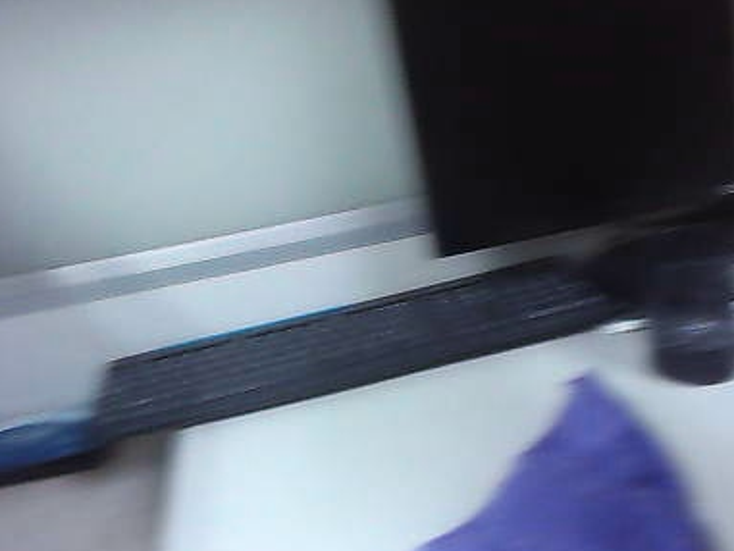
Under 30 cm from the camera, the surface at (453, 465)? no
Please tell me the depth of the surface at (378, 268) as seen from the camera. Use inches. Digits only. 33.0
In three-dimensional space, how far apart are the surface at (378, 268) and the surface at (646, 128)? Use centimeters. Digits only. 27.6
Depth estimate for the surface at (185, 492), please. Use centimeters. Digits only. 61.4
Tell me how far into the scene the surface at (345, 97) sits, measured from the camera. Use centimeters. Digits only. 81.0
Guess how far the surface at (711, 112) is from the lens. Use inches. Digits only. 28.2
